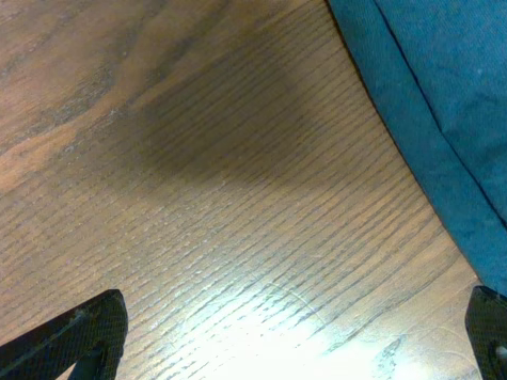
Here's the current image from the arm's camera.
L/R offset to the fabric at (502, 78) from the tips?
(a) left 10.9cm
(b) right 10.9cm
b
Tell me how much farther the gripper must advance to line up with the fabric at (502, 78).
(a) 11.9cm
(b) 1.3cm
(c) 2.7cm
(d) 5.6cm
a
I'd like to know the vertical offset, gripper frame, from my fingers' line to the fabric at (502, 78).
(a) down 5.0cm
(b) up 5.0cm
b
